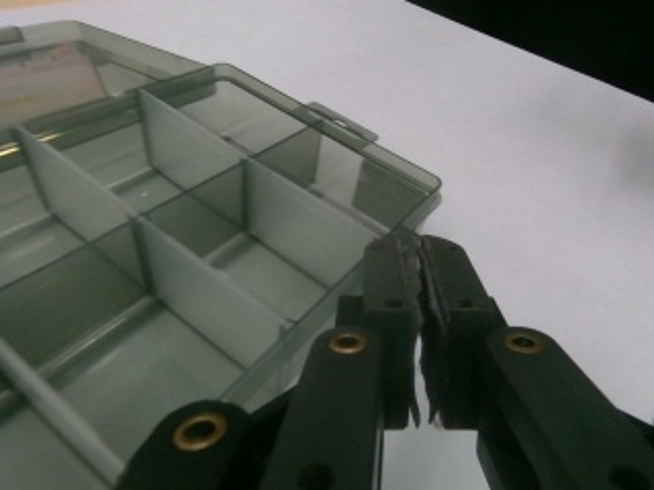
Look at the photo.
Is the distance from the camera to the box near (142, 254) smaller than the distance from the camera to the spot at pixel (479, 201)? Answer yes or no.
Yes
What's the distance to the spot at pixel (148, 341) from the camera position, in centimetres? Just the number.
15.7
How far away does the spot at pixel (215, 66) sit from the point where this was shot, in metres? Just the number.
0.221
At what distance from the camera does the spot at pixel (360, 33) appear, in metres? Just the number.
0.388
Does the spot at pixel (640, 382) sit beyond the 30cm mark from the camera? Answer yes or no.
No
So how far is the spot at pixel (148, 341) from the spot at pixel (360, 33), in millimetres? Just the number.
332
